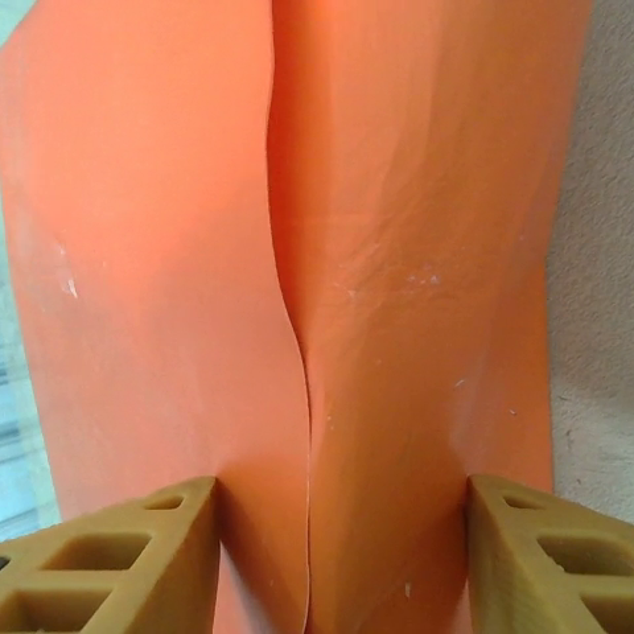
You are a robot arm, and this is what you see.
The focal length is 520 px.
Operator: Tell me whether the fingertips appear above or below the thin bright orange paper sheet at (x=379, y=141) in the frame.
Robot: below
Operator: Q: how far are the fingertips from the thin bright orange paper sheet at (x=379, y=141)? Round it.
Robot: approx 6 cm
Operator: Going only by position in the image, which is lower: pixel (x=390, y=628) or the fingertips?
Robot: pixel (x=390, y=628)
